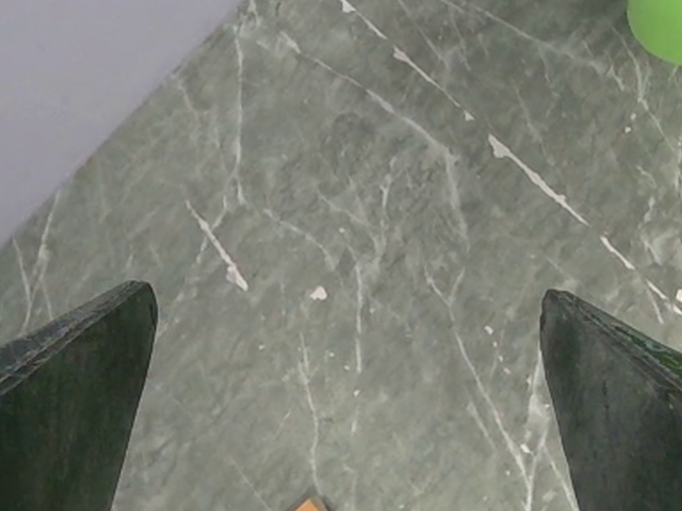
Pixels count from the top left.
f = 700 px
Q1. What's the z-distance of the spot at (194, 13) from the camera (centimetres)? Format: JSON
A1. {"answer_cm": 62.2}

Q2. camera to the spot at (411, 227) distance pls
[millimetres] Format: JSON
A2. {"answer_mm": 533}

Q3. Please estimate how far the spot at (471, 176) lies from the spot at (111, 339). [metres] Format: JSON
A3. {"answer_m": 0.428}

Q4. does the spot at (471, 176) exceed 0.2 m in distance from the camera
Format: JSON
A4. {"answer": true}

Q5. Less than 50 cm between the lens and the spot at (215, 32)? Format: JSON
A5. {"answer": false}

